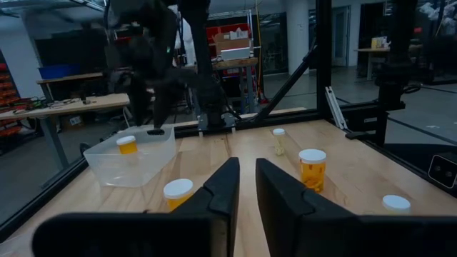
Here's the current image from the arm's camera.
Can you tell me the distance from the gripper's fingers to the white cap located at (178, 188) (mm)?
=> 262 millimetres from the fingertips.
